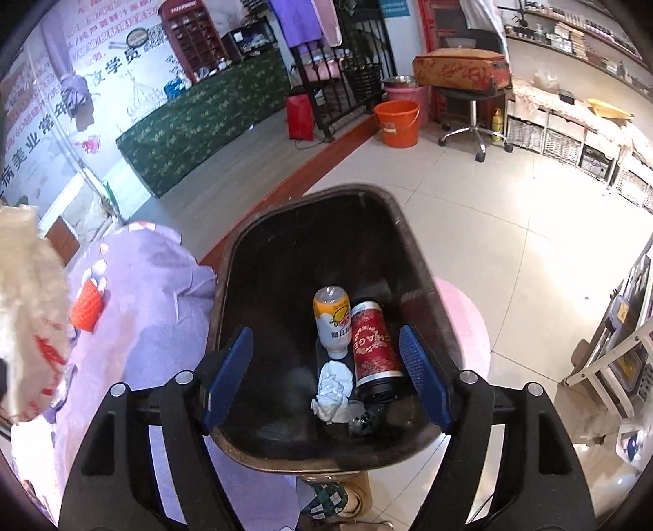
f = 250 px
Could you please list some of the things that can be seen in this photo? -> There is a dark bin holding two drink containers and a crumpled tissue, along with a bucket, an office chair, shelves and a tiled floor.
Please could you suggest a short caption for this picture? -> A gripper reaches over a dark bin with a few discarded items in a busy, tiled room.
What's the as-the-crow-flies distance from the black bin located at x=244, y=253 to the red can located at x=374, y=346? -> 24.7 cm.
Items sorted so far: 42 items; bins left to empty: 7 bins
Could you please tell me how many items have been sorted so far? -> 42 items
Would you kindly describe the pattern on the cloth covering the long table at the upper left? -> It is dark green with a small, lighter speckled or floral-looking pattern.
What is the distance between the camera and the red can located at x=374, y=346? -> 38.9 cm.
